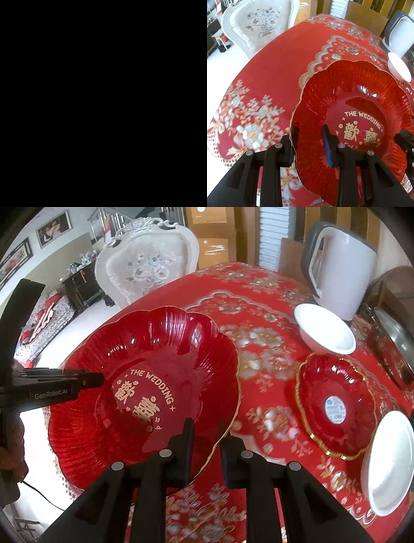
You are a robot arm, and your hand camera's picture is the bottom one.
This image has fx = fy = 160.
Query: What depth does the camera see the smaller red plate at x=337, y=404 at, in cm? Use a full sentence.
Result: The smaller red plate at x=337, y=404 appears at a camera distance of 17.7 cm.
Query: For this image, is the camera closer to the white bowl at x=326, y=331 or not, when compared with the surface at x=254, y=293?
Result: yes
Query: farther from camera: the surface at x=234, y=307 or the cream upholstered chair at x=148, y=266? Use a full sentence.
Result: Of the surface at x=234, y=307 and the cream upholstered chair at x=148, y=266, the one sitting further away is the cream upholstered chair at x=148, y=266.
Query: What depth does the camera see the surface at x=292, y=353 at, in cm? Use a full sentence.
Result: Measured from the camera, the surface at x=292, y=353 is 23.3 cm away.
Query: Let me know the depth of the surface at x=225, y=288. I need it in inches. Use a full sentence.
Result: The depth of the surface at x=225, y=288 is 14.4 in.
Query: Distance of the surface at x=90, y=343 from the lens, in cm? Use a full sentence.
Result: Measured from the camera, the surface at x=90, y=343 is 16.1 cm away.
